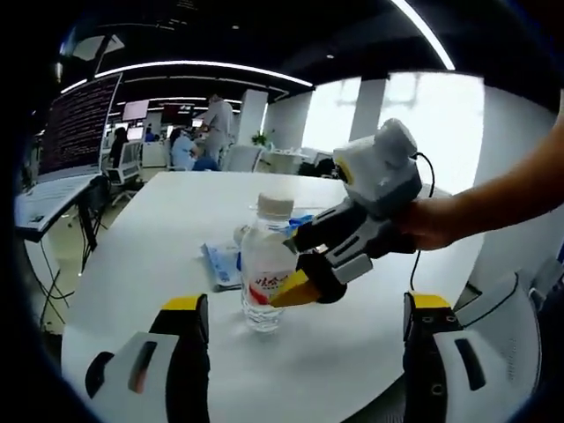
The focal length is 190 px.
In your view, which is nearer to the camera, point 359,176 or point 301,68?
point 359,176

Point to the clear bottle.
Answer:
(266, 264)

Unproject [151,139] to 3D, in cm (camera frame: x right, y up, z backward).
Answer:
(-425.3, 222.1, -371.5)

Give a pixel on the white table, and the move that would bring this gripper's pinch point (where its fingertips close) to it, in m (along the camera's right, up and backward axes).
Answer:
[159, 256], offset (-0.273, -0.026, -0.159)

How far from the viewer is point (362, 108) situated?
292.3cm

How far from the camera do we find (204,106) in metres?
5.179

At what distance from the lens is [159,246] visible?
0.308m

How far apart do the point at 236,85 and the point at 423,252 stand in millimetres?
6400

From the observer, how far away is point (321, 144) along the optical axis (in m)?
4.084

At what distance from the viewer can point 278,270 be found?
6.58 inches

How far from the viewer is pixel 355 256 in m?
0.148

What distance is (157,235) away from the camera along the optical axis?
337 millimetres

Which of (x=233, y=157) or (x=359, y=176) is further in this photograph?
(x=233, y=157)

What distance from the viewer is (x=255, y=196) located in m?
0.718

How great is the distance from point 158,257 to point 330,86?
4773 mm

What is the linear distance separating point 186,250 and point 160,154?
5.179 meters

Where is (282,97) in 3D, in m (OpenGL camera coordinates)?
(-0.599, 4.175, -5.514)

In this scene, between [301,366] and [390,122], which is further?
[301,366]

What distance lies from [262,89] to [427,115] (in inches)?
199.66
